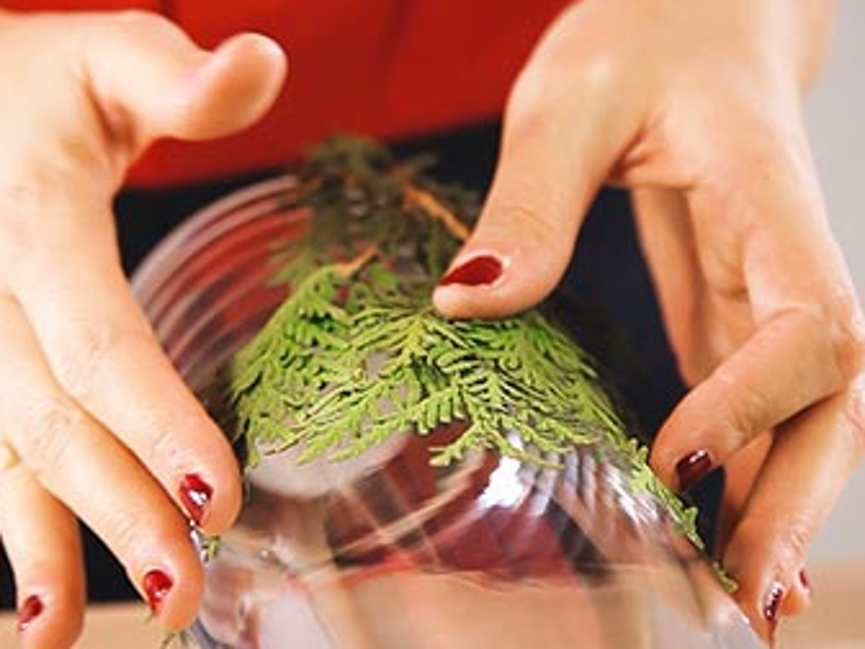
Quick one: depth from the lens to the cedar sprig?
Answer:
25.9 in
